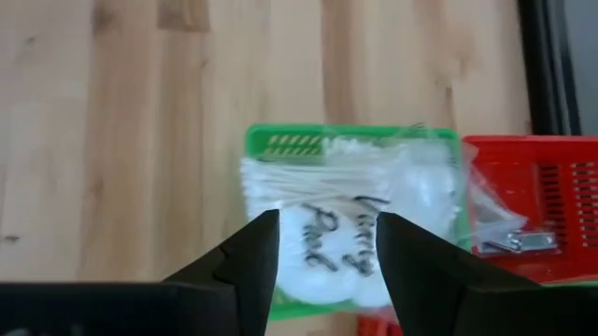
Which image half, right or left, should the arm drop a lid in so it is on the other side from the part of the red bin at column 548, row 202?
left
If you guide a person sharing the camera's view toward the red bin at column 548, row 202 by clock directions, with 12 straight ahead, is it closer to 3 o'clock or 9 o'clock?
3 o'clock
